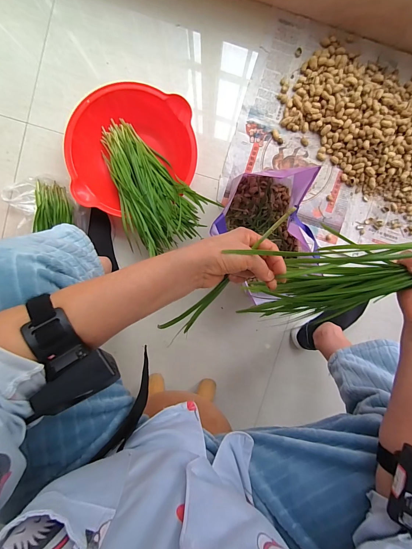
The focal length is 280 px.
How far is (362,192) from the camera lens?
730 mm

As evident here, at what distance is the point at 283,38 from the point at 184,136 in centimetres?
37.4

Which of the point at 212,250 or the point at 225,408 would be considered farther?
the point at 225,408

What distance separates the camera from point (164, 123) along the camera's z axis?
66.2 centimetres

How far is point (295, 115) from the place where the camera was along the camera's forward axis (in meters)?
0.687

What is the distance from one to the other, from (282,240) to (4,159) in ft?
2.448

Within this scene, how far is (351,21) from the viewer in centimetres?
64.9

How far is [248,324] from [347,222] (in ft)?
1.283

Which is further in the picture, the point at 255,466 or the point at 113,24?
the point at 113,24

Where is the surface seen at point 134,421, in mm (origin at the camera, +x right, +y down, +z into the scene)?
(-101, 207, 412)

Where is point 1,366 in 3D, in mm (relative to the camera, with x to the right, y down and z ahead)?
(-167, 75, 239)

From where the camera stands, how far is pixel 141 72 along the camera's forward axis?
2.271 feet

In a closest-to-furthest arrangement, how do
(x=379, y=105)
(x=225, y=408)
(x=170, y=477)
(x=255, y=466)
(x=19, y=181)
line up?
(x=170, y=477) → (x=255, y=466) → (x=379, y=105) → (x=19, y=181) → (x=225, y=408)

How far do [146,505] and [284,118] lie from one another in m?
0.787

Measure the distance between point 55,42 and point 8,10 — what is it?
0.449 ft

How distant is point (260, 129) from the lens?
0.710 meters

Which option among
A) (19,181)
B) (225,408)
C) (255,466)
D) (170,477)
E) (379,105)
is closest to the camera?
(170,477)

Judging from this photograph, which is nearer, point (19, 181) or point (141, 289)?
point (141, 289)

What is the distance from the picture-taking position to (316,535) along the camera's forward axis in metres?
0.374

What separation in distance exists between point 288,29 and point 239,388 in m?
0.973

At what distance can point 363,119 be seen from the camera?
0.667 metres

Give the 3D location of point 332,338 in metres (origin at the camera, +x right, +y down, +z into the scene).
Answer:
(0.298, 0.150, 0.661)

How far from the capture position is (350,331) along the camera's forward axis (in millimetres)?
769
